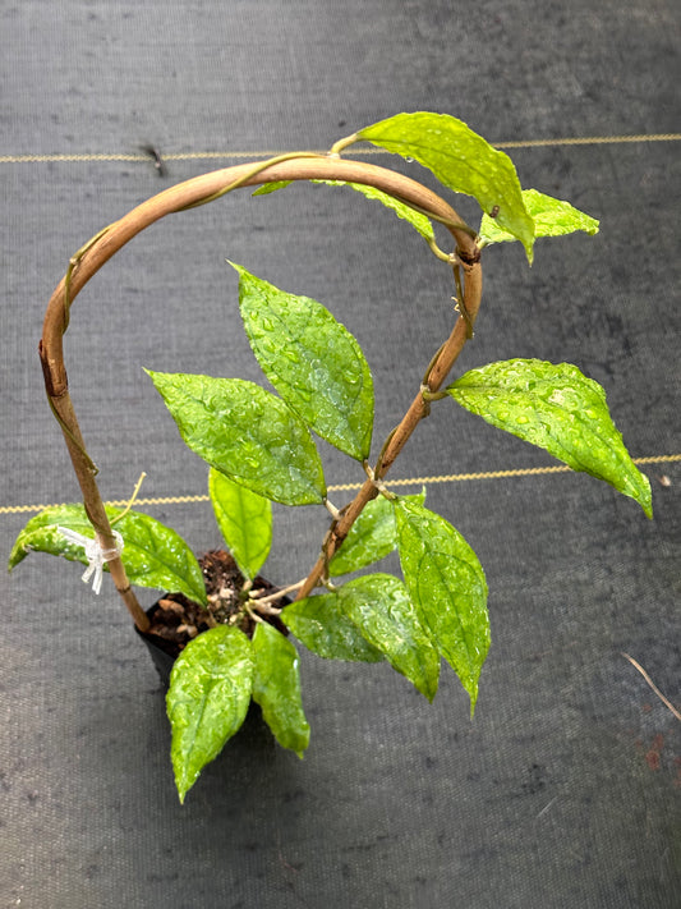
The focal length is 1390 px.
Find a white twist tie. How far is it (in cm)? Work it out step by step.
Location: (93, 555)
Opposite edges: (67, 527), (101, 588)
Span in the image = √((101 − 67)² + (588 − 527)²) = 70 px
Physical span ≈ 3.7 cm
Depth = focal length × physical span ÷ span in the image = 1390 × 3.7 ÷ 70 = 73.5 cm
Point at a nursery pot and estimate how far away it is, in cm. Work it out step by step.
Location: (196, 616)
Opposite edges: (147, 648), (258, 575)
Span in the image = √((258 − 147)² + (648 − 575)²) = 133 px
Physical span ≈ 8.4 cm
Depth = focal length × physical span ÷ span in the image = 1390 × 8.4 ÷ 133 = 87.8 cm
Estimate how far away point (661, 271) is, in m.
1.196
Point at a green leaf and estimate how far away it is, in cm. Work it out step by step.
Location: (446, 591)
Opposite edges: (403, 499), (474, 706)
Span in the image = √((474 − 403)² + (706 − 499)²) = 219 px
Physical span ≈ 10.1 cm
Depth = focal length × physical span ÷ span in the image = 1390 × 10.1 ÷ 219 = 64.1 cm
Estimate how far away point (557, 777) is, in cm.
98.1
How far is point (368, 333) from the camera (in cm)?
112.6
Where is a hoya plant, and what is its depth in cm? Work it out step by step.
Location: (290, 455)
Opposite edges: (178, 788), (479, 138)
Span in the image = √((479 − 178)² + (788 − 138)²) = 716 px
Physical span ≈ 34.7 cm
Depth = focal length × physical span ÷ span in the image = 1390 × 34.7 ÷ 716 = 67.4 cm
